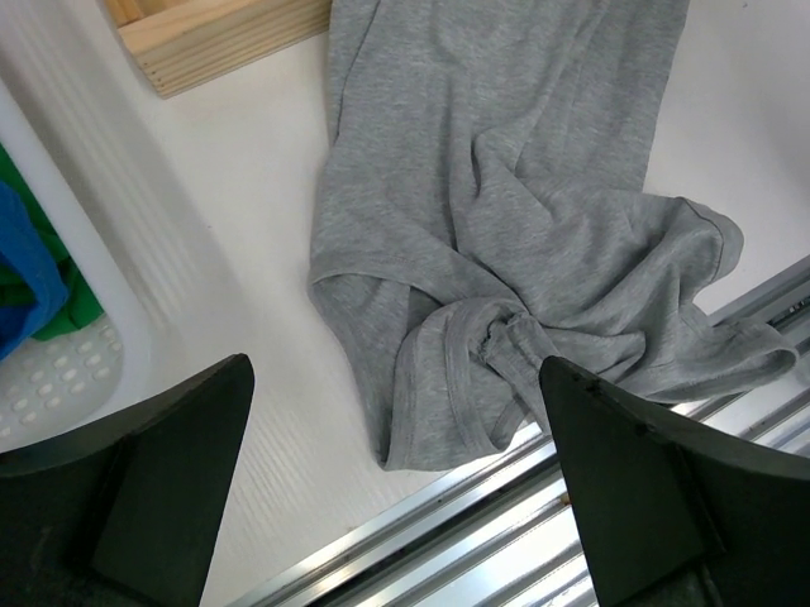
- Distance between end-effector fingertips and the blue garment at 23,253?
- approx 19.5 cm
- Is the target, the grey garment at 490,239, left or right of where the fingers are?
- Right, that's it.
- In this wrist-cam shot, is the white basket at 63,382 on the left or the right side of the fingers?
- Confirmed: left.
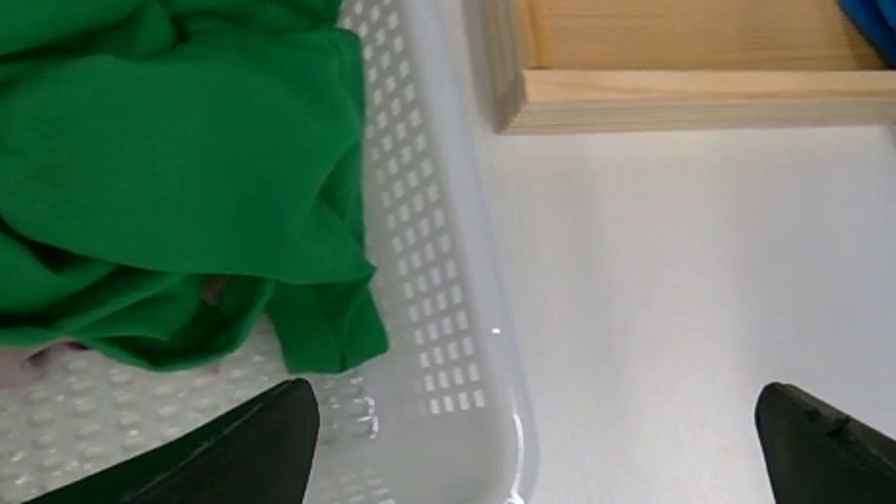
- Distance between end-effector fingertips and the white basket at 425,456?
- approx 19.5 cm
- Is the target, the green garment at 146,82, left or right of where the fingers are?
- Left, that's it.
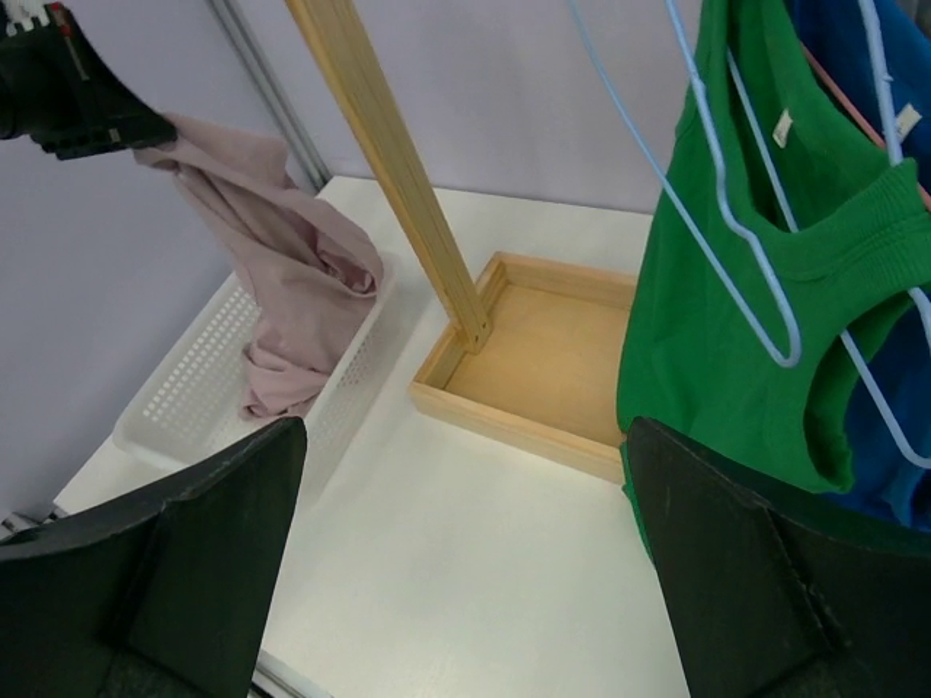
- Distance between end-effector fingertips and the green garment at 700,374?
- approx 40.8 cm
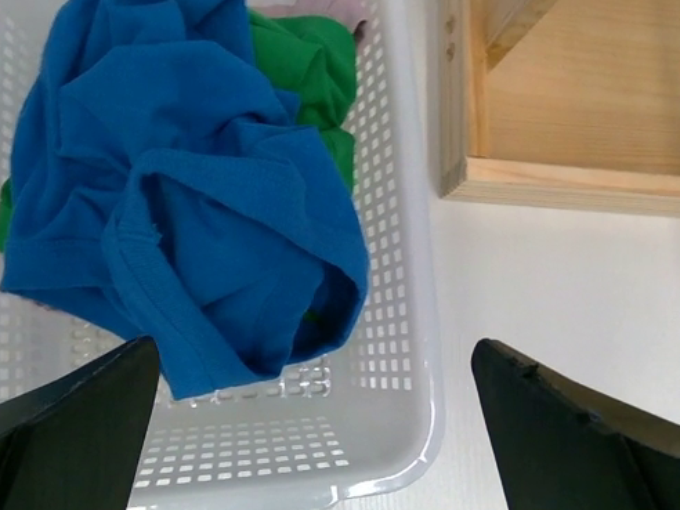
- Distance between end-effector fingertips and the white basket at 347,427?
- approx 19.8 cm
